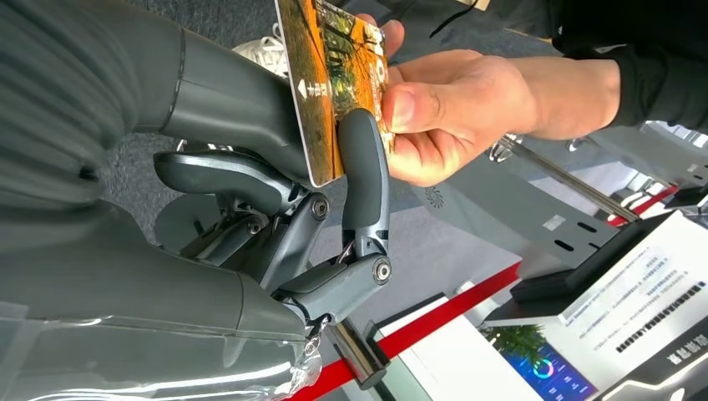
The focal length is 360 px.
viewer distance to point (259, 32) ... 103.7 centimeters
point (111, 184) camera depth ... 109.4 centimeters
